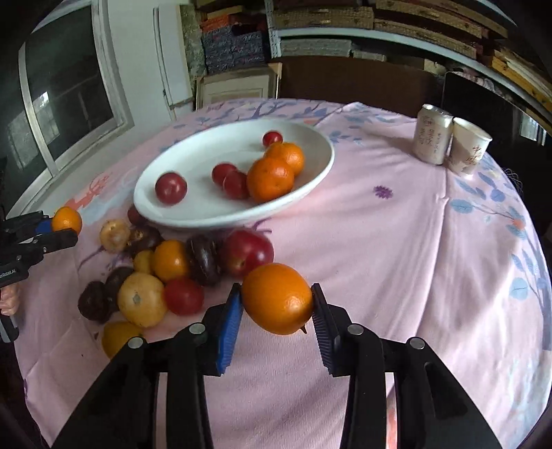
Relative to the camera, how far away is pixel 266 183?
18.5cm

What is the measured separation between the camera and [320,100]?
952 mm

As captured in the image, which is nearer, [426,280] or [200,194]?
[426,280]

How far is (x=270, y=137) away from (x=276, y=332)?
0.25 metres

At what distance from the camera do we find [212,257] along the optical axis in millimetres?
145

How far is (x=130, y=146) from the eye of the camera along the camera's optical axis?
1.01 meters

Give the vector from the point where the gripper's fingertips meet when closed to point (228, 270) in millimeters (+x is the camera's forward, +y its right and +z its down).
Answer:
(19, -36, -12)

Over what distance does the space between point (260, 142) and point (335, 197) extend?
162 mm

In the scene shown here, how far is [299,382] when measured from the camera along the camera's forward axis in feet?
0.36

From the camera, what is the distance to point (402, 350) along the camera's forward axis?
0.07 metres

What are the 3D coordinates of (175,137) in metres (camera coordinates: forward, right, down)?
(0.416, -0.236, -0.228)

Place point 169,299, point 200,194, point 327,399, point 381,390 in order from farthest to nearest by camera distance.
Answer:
point 200,194
point 169,299
point 327,399
point 381,390

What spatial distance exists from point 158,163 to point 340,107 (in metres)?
0.41

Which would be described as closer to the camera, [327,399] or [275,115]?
[327,399]

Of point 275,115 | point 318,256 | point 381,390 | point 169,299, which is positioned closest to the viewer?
point 381,390

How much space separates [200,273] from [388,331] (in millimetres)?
141

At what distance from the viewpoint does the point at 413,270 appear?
6.00 inches

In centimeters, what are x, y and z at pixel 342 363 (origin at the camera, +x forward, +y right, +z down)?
(6.4, 2.4, 4.6)

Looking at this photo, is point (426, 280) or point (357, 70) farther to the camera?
point (357, 70)

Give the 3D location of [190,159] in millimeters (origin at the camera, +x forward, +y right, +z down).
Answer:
(303, -138, -120)

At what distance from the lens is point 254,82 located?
99.7 centimetres

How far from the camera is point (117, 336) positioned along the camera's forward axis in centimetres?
10.4

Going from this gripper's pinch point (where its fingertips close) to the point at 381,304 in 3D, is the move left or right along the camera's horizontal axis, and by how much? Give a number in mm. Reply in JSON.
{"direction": "right", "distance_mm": 76}

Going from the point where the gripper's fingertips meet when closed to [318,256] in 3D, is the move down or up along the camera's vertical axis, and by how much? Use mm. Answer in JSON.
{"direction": "up", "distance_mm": 19}

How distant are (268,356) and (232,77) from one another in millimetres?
1428

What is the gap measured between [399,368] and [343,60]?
1.19 m

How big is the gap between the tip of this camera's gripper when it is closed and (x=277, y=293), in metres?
0.03
